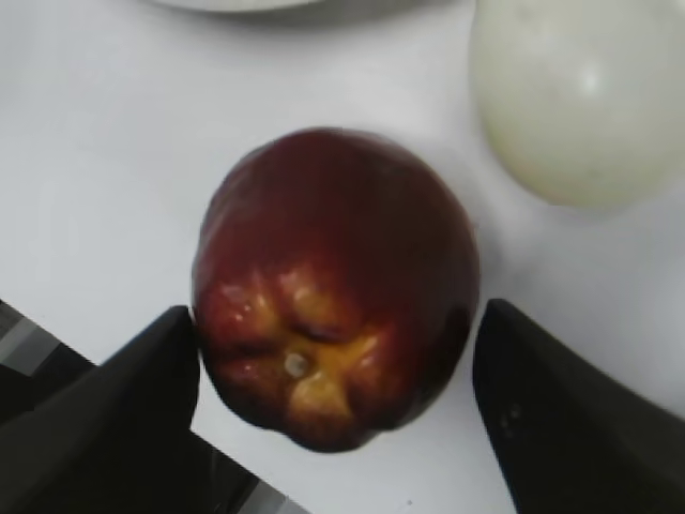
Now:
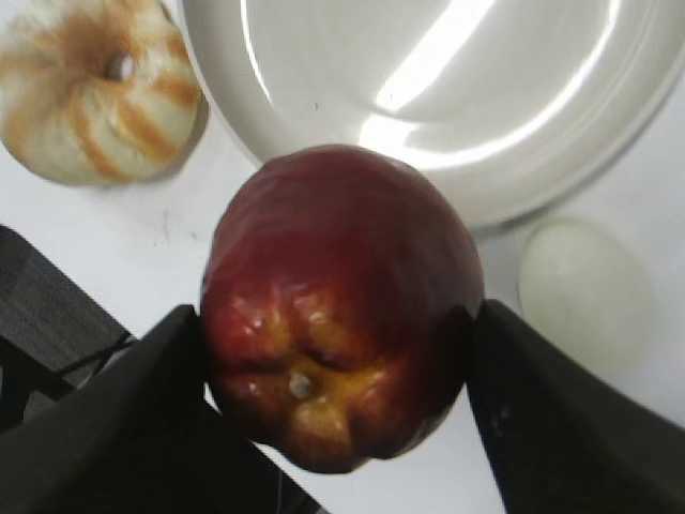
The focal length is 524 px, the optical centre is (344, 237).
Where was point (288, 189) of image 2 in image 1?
moved
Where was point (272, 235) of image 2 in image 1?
moved
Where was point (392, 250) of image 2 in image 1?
moved
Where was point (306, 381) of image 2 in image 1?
moved
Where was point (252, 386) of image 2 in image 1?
moved
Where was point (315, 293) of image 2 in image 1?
moved
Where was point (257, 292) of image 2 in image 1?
moved
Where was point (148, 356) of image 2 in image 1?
on the gripper
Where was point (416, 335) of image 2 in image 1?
moved
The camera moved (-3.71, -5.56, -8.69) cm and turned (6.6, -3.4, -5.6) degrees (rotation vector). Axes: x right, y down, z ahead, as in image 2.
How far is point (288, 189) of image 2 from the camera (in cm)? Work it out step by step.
Match in image 1: it moved, so can't triangulate
Estimated depth ~ 11.0 cm
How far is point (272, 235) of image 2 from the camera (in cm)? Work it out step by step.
Match in image 1: it moved, so can't triangulate
Estimated depth ~ 10.1 cm
